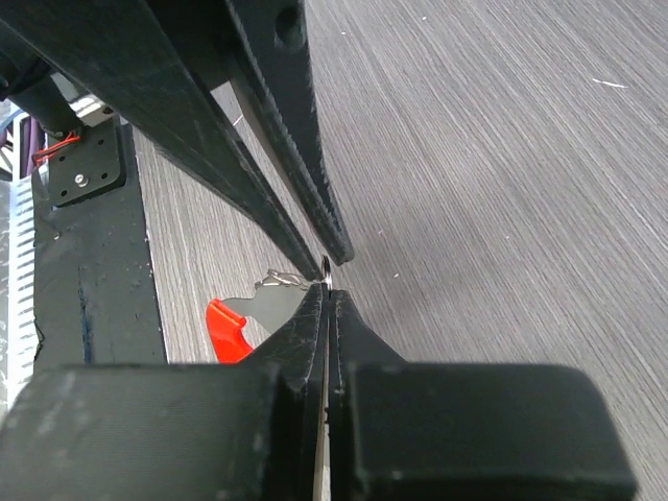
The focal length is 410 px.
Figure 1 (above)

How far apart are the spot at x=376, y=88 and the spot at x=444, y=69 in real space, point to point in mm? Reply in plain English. The spot at x=444, y=69 lies at a distance from the spot at x=376, y=88 of about 57 mm.
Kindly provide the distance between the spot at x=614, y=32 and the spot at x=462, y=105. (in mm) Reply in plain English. The spot at x=614, y=32 and the spot at x=462, y=105 sit about 129 mm from each other.
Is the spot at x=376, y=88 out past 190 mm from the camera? yep
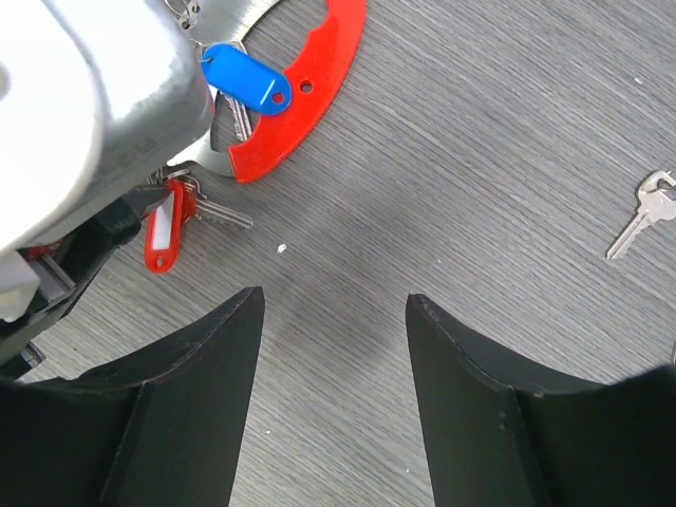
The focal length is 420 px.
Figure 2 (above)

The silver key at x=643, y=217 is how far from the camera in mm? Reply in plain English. From where the picture was taken, the silver key at x=643, y=217 is about 214 mm away.
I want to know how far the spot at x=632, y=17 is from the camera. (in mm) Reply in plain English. As far as I can tell, the spot at x=632, y=17 is 213 mm from the camera.
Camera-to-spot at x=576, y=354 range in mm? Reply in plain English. Measured from the camera, the spot at x=576, y=354 is 214 mm away.
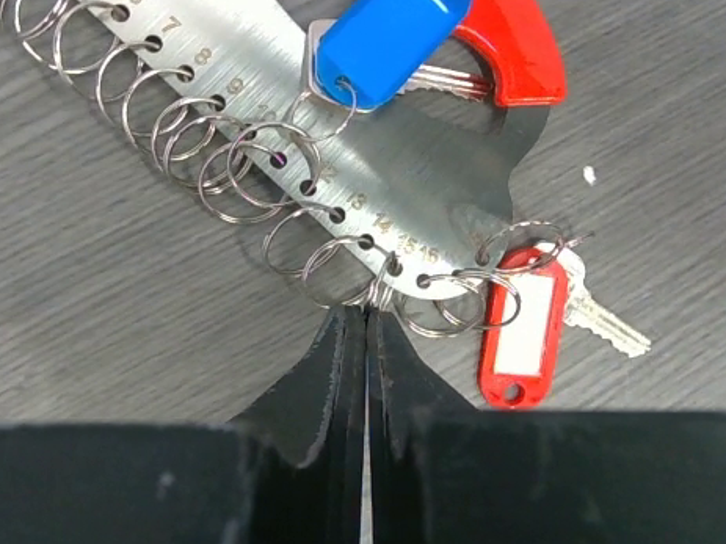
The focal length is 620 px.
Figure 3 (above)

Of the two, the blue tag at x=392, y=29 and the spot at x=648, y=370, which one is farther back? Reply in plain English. Of the blue tag at x=392, y=29 and the spot at x=648, y=370, the more distant from the viewpoint is the spot at x=648, y=370.
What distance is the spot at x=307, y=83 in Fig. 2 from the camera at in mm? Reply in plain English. The depth of the spot at x=307, y=83 in Fig. 2 is 211 mm.
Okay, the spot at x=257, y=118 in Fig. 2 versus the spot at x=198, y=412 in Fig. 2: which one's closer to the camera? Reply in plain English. Of the spot at x=257, y=118 in Fig. 2 and the spot at x=198, y=412 in Fig. 2, the lower depth value goes to the spot at x=198, y=412 in Fig. 2.
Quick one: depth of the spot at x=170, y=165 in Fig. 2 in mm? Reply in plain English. The spot at x=170, y=165 in Fig. 2 is at a depth of 213 mm.
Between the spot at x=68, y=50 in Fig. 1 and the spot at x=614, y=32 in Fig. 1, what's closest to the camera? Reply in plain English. Measured from the camera, the closer of the spot at x=68, y=50 in Fig. 1 and the spot at x=614, y=32 in Fig. 1 is the spot at x=68, y=50 in Fig. 1.
